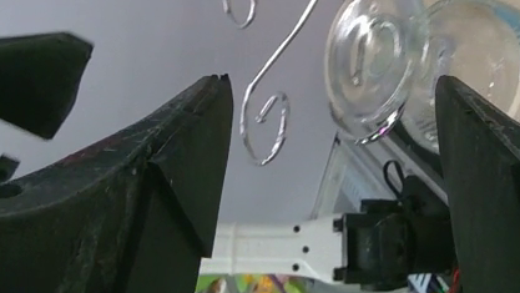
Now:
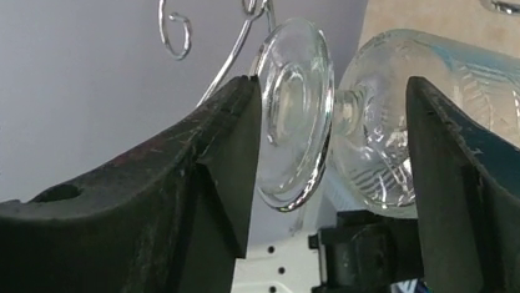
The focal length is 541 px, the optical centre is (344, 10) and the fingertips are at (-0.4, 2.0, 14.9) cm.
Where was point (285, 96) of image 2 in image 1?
[373, 43]
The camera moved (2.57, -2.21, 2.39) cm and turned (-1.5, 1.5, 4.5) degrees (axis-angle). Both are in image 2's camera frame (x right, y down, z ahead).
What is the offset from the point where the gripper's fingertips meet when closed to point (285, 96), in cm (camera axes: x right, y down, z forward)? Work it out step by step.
Same point in image 1: (373, 43)
Lens distortion: small
With the camera's turn undone = (373, 43) rotated by (1.5, -1.5, -4.5) degrees = (361, 27)
Shift in x = 361 − 285 = 76 px
Pixels from centre = 361 − 344 = 17 px
Depth = (focal length × move right − pixels from centre × move ahead) ÷ shift = (541 × 2.57 − 17 × 2.39) ÷ 76 = (1390.37 − 40.63) ÷ 76 = 1349.74 ÷ 76 = 17.8 cm
Right of the camera = (x − centre x) × depth ÷ focal length = (285 − 344) × 17.8 ÷ 541 = -1.9 cm
Down from the camera = (y − centre y) × depth ÷ focal length = (96 − 10) × 17.8 ÷ 541 = 2.8 cm
From the fingertips = (right, down, depth) − fingertips = (-1.9, 2.8, 17.8) − (-0.4, 2.0, 14.9) = (-1.5, 0.8, 2.9) cm
Between the fingers? no
